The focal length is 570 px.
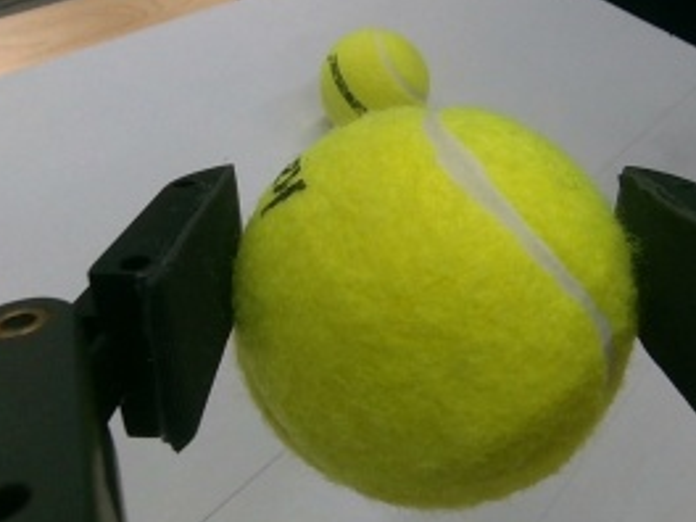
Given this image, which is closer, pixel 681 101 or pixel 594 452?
pixel 594 452

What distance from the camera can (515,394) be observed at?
65 mm

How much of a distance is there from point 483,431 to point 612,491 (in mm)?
212

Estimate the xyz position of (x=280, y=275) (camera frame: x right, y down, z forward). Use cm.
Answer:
(-0.8, 0.2, 7.4)

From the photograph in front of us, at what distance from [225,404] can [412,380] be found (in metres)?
0.194

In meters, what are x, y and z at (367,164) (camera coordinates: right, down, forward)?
(0.003, -0.012, 0.072)

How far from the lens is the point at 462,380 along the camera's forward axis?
2.54 inches

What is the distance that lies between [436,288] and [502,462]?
2.4 centimetres

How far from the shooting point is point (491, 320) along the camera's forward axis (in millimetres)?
64

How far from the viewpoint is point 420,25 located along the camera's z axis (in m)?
0.460

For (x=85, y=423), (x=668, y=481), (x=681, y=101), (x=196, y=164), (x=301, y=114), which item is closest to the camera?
(x=85, y=423)

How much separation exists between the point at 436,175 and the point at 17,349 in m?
0.051

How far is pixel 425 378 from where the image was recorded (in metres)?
0.065

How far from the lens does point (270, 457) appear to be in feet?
0.763

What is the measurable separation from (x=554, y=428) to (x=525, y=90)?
393 mm

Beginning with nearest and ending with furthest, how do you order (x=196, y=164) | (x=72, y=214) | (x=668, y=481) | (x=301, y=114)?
(x=668, y=481), (x=72, y=214), (x=196, y=164), (x=301, y=114)

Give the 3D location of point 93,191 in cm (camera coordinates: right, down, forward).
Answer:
(-13.5, -3.8, 31.6)

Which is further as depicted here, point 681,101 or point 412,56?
point 681,101

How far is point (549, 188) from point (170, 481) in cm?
20.2

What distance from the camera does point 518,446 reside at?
68 millimetres

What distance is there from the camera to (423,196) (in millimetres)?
67

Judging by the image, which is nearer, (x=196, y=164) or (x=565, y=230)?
(x=565, y=230)

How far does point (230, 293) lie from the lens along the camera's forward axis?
0.091 m
